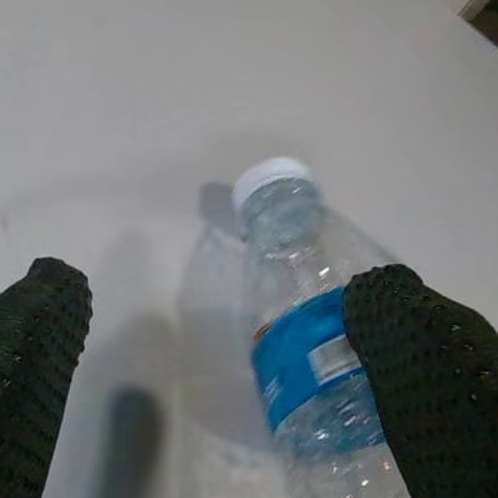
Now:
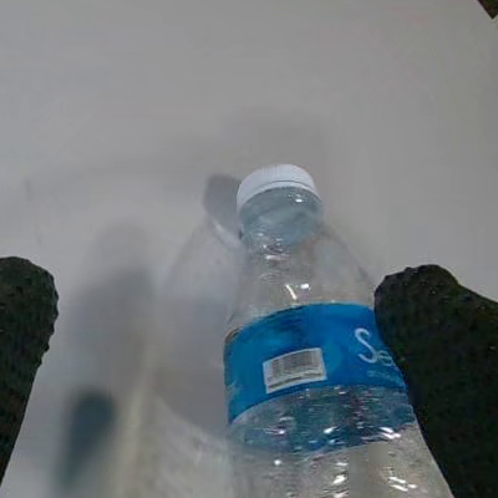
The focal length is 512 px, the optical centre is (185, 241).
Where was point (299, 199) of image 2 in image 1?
[297, 190]
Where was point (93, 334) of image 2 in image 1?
[112, 364]
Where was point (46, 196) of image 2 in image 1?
[38, 231]
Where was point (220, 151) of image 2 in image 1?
[204, 158]
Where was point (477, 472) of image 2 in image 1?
on the gripper
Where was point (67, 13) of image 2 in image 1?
[27, 47]
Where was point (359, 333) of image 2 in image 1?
hidden
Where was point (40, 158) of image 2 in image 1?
[25, 194]
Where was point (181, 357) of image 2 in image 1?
[205, 372]
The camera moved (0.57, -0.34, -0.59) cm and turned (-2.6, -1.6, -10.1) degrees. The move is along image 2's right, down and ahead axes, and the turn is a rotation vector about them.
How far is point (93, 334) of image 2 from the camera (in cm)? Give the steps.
In image 1: (112, 364)
Lens distortion: small
Without the rotation = (112, 364) rotated by (2.6, 1.6, 10.1) degrees = (109, 326)
Disparity in x = 109 - 93 = 16 px
Pixels from centre = 109 - 185 = -76 px
Depth = (focal length × move right - pixels from centre × move ahead) / disparity = (512 × 0.57 - (-76) × (-0.59)) / 16 = (291.84 - 44.84) / 16 = 247 / 16 = 15.4 cm
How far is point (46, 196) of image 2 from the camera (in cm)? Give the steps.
In image 1: (38, 231)
Lens distortion: small
Without the rotation = (38, 231) rotated by (2.6, 1.6, 10.1) degrees = (59, 184)
Disparity in x = 59 - 46 = 13 px
Pixels from centre = 59 - 185 = -126 px
Depth = (focal length × move right - pixels from centre × move ahead) / disparity = (512 × 0.57 - (-126) × (-0.59)) / 13 = (291.84 - 74.34) / 13 = 217.5 / 13 = 16.7 cm
